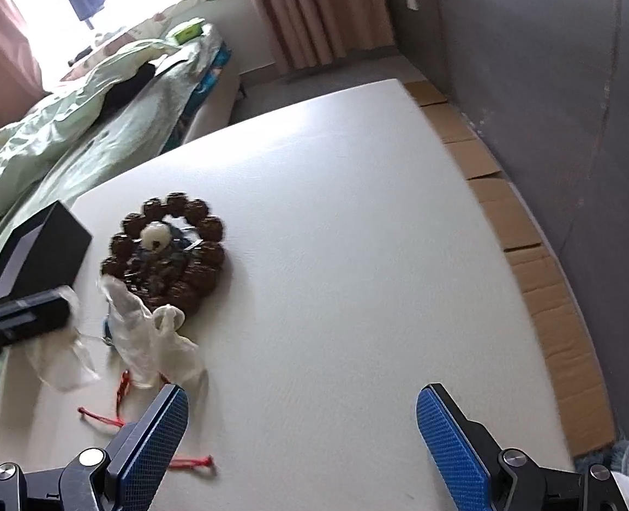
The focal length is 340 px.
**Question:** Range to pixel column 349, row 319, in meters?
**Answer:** Close to 0.157 meters.

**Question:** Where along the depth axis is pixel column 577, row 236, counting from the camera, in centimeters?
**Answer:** I'd estimate 50.2 centimeters.

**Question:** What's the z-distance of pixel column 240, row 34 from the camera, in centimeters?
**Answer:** The depth is 142.9 centimeters.

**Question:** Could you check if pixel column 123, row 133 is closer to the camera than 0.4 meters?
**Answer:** no

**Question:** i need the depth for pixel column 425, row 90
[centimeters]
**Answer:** It's roughly 117.0 centimeters from the lens.

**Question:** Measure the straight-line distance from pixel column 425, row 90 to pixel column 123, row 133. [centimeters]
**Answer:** Approximately 109.2 centimeters.

